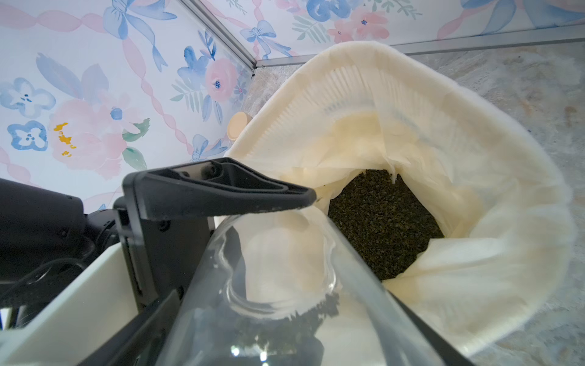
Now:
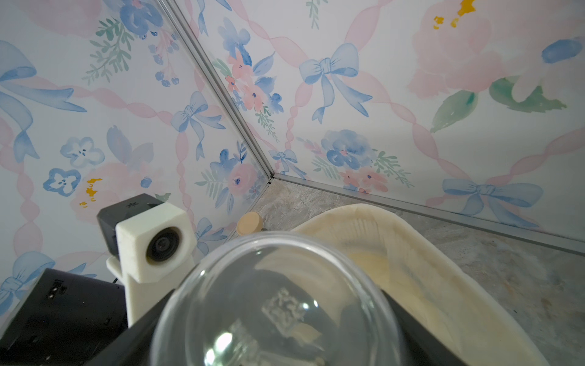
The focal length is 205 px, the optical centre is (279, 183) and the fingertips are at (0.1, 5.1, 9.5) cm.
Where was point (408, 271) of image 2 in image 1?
[400, 116]
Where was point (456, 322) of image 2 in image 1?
[450, 152]
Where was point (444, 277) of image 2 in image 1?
[435, 103]
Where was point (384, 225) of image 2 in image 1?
[365, 63]
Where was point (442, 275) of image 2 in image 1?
[433, 101]
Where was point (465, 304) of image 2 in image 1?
[458, 128]
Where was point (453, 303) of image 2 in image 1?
[447, 132]
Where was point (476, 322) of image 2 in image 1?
[468, 143]
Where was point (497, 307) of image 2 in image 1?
[493, 115]
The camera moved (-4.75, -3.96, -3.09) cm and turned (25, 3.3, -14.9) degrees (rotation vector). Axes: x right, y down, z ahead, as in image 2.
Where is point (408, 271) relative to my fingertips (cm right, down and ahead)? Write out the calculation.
In image 1: (400, 116)
Lens distortion: small, but non-square pixels can throw off triangulation
Depth: about 27.4 cm
Right of the camera: about 17.3 cm
Down from the camera: about 11.0 cm
From the fingertips = (right, down, depth) - fingertips = (17.3, 11.0, 27.4) - (0.1, 5.1, 9.5) = (17.2, 5.9, 17.9) cm
If I closed now, would that point be between the fingertips? no
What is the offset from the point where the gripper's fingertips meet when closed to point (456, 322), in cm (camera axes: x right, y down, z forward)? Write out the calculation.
In image 1: (450, 152)
Lens distortion: small, but non-square pixels can throw off triangulation
Depth: about 21.6 cm
Right of the camera: about 18.8 cm
Down from the camera: about 13.7 cm
From the fingertips = (right, down, depth) - fingertips = (18.8, 13.7, 21.6) - (0.1, 5.1, 9.5) = (18.7, 8.6, 12.1) cm
If I closed now, would that point be between the fingertips? no
